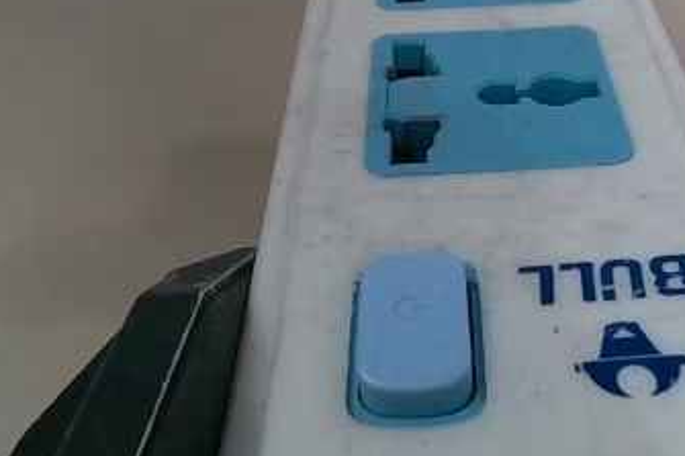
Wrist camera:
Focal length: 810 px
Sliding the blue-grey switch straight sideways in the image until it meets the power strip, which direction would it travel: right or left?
Right
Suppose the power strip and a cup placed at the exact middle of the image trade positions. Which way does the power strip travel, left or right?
Left
